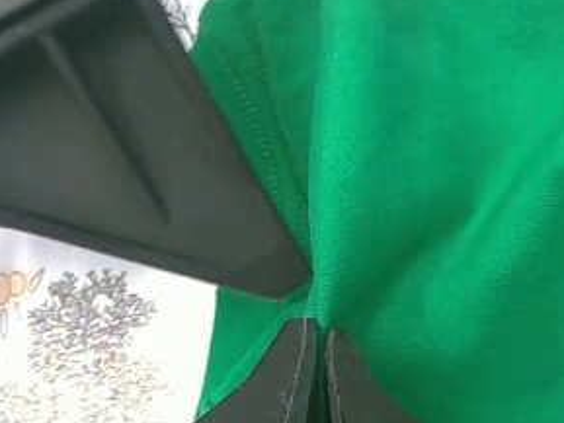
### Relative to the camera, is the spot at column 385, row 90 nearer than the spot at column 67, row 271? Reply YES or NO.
YES

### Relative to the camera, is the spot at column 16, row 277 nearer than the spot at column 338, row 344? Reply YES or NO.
NO

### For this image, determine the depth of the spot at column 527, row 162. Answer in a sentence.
Its depth is about 18.2 cm.

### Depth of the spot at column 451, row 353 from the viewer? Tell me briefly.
Looks like 17.4 cm.

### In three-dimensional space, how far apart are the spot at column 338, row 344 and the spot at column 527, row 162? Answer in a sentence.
The distance is about 8.1 cm.

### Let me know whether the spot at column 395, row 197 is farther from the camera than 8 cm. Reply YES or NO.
YES

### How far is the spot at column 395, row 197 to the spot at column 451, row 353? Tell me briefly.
About 3.8 cm.

